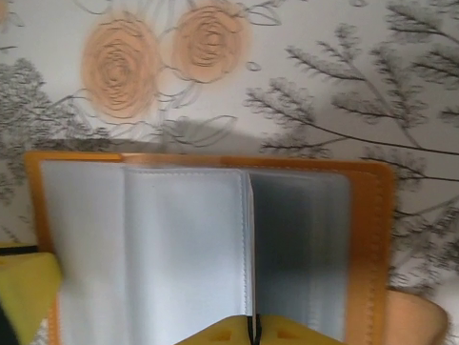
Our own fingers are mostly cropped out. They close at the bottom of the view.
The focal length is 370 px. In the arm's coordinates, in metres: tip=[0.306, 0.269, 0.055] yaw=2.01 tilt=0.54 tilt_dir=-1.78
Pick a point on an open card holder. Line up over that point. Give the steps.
Open card holder: pixel (370, 241)
Going straight down, the gripper lands at: (298, 286)
Error right in the image ≈ 0.022 m
Error up in the image ≈ 0.016 m
Image right, in the arm's axes = (cos(yaw), sin(yaw)) = (cos(2.01), sin(2.01)) = (-0.425, 0.905)
Image up, in the arm's axes = (-sin(yaw), cos(yaw)) = (-0.905, -0.425)
Move = error right · image right + error up · image up = 0.022 · (-0.425, 0.905) + 0.016 · (-0.905, -0.425) = (-0.024, 0.013) m
Target = tip + move = (0.306, 0.269) + (-0.024, 0.013) = (0.282, 0.282) m
Distance to move = √((-0.024)² + 0.013²) = 0.027 m
Lined up before the move (within 0.02 m)? 0.027 ≥ 0.02, so no
